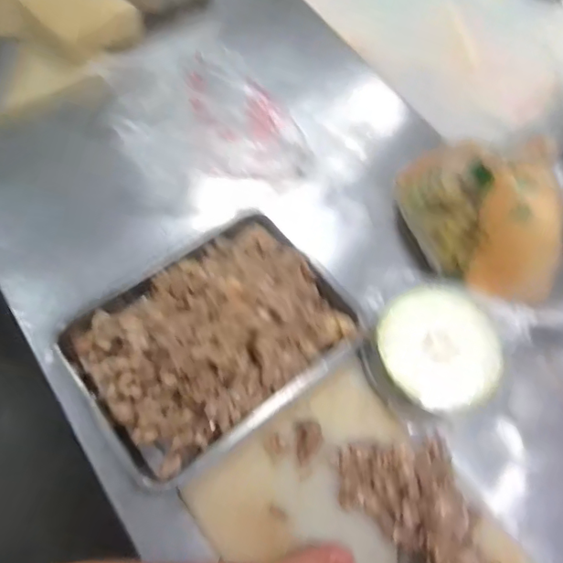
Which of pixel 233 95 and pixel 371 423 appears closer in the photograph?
pixel 371 423

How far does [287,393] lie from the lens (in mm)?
759

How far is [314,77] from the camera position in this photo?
1.08 m

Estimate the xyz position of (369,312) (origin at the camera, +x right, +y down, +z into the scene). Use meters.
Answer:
(0.130, 0.045, 0.809)

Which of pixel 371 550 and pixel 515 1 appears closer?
pixel 371 550

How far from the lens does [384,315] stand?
0.78m

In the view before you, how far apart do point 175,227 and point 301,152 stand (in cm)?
25.5

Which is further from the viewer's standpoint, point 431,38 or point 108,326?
point 431,38

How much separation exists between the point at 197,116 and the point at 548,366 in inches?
27.57

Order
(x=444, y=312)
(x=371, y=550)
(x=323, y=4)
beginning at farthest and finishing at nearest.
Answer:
(x=323, y=4), (x=444, y=312), (x=371, y=550)

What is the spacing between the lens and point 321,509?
2.371 feet

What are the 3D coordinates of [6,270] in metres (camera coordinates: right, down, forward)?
(-0.430, -0.017, 0.864)

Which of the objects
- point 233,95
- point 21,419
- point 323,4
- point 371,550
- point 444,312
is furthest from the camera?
point 21,419

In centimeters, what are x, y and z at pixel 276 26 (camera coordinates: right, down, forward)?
(-1.0, -52.8, 112.6)

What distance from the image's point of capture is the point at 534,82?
114.3 cm

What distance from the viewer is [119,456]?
2.486 feet

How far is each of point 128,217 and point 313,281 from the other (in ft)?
1.10

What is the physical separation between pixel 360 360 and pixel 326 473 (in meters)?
0.16

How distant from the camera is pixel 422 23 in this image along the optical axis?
120.4 centimetres

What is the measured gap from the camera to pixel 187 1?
3.606 ft

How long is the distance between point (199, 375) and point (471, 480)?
396 mm

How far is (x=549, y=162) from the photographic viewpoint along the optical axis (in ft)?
2.54

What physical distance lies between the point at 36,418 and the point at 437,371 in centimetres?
115.2
